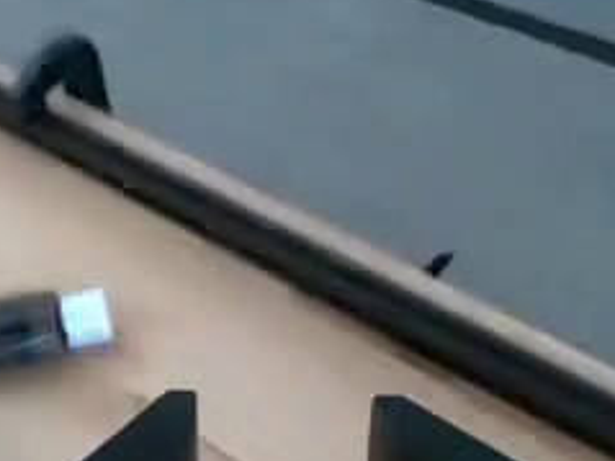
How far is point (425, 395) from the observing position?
402mm

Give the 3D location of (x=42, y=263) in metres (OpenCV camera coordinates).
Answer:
(-0.146, 0.018, 0.445)

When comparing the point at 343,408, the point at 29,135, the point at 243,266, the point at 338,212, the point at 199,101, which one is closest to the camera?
the point at 343,408

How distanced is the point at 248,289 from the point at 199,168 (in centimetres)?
8.2

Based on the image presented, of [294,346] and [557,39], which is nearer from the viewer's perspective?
[294,346]

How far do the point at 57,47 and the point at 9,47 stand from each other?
145.9 cm

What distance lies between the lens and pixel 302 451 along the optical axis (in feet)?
1.252

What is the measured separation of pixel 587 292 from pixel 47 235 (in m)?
1.160

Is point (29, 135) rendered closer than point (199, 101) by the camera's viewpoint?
Yes

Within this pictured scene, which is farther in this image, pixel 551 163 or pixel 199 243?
pixel 551 163

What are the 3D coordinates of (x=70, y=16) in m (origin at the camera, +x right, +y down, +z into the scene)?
(-0.547, -0.490, 1.899)

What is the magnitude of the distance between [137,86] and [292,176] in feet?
1.366

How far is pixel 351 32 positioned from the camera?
1865mm

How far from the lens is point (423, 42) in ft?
6.056

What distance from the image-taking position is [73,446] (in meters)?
0.378

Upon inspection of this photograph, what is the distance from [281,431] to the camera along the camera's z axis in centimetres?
38.8

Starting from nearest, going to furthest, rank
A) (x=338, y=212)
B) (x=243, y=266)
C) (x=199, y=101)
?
(x=243, y=266) → (x=338, y=212) → (x=199, y=101)

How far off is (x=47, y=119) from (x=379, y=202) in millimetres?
1101

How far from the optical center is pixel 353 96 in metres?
1.735

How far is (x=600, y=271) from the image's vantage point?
1467 mm

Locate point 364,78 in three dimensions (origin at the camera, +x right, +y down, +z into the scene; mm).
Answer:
(109, -310, 1769)

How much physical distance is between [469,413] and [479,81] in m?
1.450

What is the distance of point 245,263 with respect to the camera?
0.449 metres
